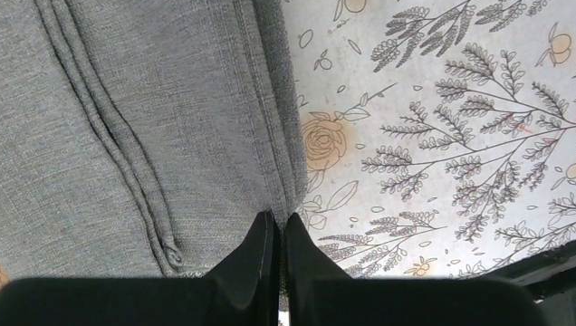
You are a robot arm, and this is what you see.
From where the camera sits, does point (83,155) lie nearer than point (239,33)?
a. Yes
b. No
Answer: b.
Depth reading at point (473,176)?
a. 58 millimetres
b. 31 millimetres
c. 108 millimetres
d. 201 millimetres
Answer: d.
Calculate the distance from point (452,145) to point (239,33).
a. 81 millimetres
b. 123 millimetres
Answer: b.
How far off is point (214,188) from whoever took this picture?
a. 164 millimetres
b. 564 millimetres
c. 1049 millimetres
d. 304 millimetres
Answer: a.
Where along the depth axis is point (313,160), counting from the camera?
a. 321 millimetres
b. 541 millimetres
c. 190 millimetres
Answer: c.
Given point (343,291) and point (452,145), return the one closer to the camera.
a. point (343,291)
b. point (452,145)
Answer: a.
